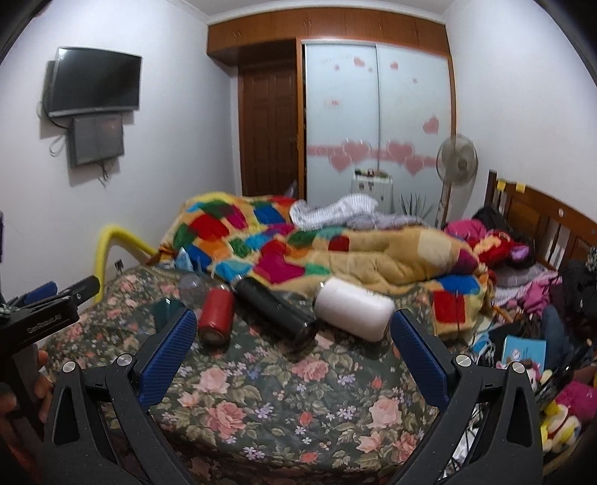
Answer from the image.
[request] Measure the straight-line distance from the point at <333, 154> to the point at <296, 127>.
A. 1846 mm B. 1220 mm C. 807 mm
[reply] C. 807 mm
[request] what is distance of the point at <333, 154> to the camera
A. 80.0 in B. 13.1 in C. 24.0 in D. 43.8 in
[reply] A. 80.0 in
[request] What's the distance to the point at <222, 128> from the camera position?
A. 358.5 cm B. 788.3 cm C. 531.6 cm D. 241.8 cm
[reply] D. 241.8 cm
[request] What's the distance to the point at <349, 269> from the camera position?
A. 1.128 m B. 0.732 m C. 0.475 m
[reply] B. 0.732 m
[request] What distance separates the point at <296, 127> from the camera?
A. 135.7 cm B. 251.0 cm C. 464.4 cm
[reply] B. 251.0 cm
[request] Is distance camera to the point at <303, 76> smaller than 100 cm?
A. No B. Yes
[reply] A. No
